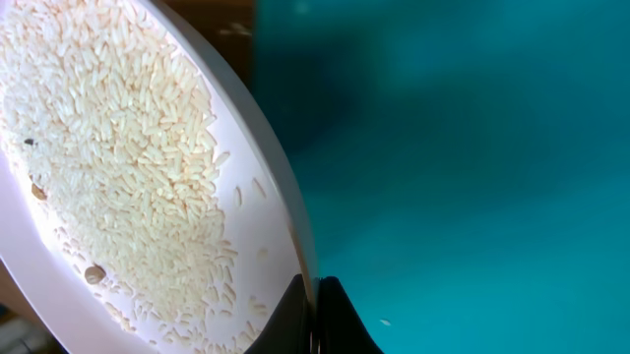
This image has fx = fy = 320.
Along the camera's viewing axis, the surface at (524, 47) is 14.0 cm out.
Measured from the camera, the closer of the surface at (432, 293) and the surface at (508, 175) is the surface at (508, 175).
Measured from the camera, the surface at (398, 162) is 18.1 cm away.
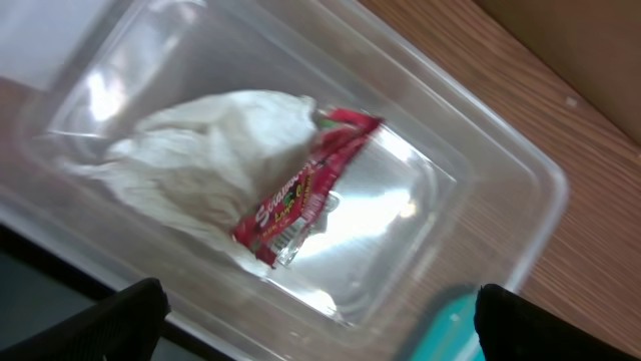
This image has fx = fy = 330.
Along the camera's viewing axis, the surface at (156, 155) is 21.5 cm out.
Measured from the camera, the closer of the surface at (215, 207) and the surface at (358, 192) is the surface at (215, 207).
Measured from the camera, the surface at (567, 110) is 30.0 cm away.
